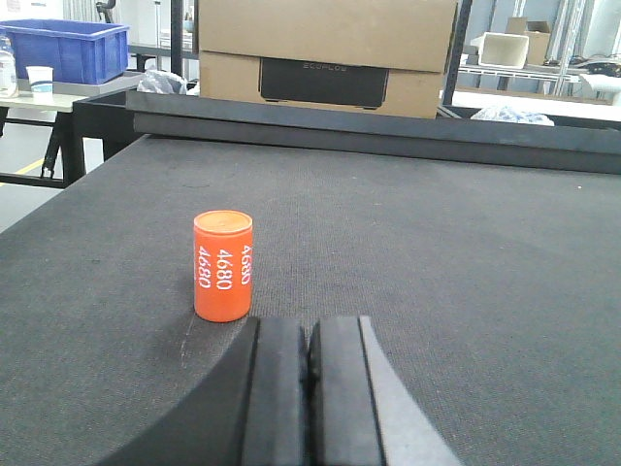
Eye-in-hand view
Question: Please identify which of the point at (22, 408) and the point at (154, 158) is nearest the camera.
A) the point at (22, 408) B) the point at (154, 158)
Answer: A)

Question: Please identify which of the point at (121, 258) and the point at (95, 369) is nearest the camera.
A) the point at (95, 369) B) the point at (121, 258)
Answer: A)

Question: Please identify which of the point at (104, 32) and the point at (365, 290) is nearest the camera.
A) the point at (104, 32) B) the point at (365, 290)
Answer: B)

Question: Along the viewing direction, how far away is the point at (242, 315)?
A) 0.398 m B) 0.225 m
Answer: A)

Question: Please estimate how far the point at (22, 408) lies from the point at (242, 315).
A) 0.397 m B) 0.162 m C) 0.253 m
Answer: B)

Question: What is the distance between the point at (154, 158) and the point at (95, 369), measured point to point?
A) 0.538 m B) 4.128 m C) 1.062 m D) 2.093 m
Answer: A)

